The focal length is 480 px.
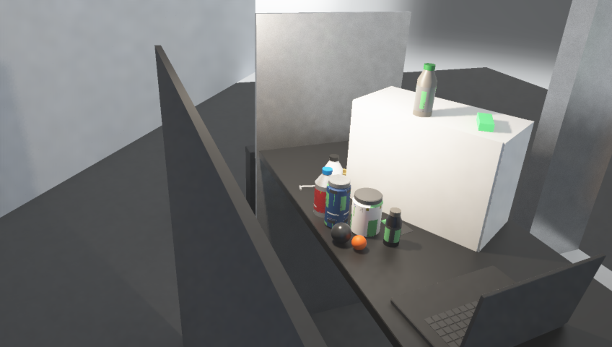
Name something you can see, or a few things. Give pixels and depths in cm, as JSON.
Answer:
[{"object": "bottle", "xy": [425, 92], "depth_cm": 126.8}, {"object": "jar", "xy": [366, 212], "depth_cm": 129.5}]

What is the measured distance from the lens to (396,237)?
4.217ft

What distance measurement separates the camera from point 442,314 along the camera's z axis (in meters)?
1.056

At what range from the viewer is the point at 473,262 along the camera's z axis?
49.42 inches

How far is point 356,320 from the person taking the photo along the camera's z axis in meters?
2.299

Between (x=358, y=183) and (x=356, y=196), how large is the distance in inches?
7.71

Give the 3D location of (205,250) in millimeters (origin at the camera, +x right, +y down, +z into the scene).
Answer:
(-213, 163, 1016)

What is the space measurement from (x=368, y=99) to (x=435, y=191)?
336 millimetres

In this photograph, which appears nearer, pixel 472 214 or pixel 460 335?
pixel 460 335

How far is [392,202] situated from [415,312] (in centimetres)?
43.4

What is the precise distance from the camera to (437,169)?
4.251 feet

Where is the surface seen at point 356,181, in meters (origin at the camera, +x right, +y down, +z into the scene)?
(0.156, 0.026, 1.497)

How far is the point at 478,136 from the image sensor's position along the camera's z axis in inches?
46.89

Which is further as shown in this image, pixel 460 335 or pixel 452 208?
pixel 452 208

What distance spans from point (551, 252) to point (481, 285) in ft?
0.986

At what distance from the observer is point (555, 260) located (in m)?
1.277

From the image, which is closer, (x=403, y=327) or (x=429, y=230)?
(x=403, y=327)

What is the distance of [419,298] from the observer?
3.613 ft
